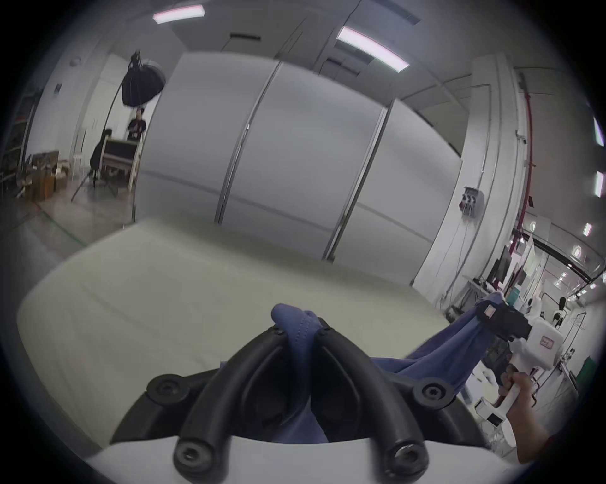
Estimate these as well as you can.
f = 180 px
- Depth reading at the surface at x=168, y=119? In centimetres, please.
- About 100.9 centimeters.
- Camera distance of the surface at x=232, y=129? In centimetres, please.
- It's 115.4 centimeters away.
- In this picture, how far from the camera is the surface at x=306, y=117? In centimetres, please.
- Around 119.6 centimeters.
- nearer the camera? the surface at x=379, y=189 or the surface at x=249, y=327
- The surface at x=249, y=327, by the look of it.
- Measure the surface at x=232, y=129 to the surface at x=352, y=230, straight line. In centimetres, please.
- Estimated: 132.3 centimeters.
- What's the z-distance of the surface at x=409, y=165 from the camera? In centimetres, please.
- Looks like 141.6 centimeters.
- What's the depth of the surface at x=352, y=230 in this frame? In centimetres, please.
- The camera is 155.9 centimeters from the surface at x=352, y=230.
